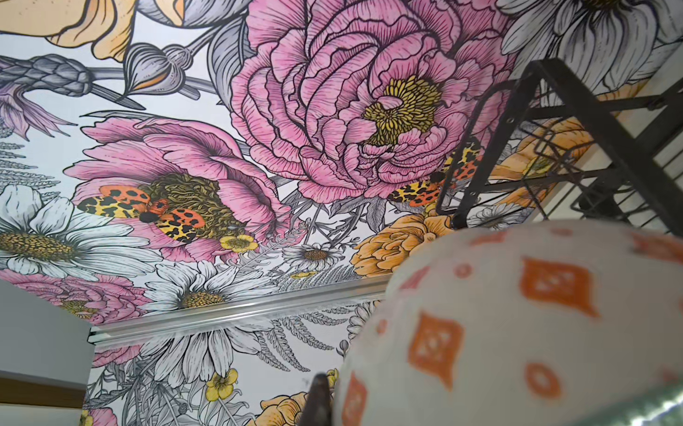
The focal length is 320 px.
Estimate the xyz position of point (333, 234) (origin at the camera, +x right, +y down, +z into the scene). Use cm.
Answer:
(-1.6, 3.7, 57.3)

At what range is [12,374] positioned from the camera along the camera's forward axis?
1.55 meters

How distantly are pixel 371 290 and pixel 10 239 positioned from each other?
2.125 ft

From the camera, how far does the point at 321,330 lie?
73.3 cm

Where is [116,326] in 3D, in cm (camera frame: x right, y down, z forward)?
(-51.0, 24.0, 71.0)

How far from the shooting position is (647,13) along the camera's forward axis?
0.32 metres

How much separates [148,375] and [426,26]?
0.80m

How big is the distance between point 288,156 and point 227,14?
6.54 inches

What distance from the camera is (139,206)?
42.8 centimetres

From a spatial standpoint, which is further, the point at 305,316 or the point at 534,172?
the point at 305,316

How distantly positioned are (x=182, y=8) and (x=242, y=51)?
0.173 ft

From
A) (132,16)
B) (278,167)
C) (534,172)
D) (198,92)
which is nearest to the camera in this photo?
(132,16)

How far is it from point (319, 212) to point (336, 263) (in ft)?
0.65

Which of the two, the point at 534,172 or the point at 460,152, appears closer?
the point at 460,152

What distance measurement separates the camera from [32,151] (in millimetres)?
331

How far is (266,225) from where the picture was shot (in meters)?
0.52

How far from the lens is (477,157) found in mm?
462

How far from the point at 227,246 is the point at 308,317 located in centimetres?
29.2

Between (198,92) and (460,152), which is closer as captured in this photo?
(198,92)

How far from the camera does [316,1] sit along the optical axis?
259mm

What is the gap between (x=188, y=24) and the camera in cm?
25.8

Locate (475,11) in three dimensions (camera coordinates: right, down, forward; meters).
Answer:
(0.121, -0.172, 0.286)

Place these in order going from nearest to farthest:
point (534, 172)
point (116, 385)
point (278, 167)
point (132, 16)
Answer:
point (132, 16) → point (278, 167) → point (534, 172) → point (116, 385)
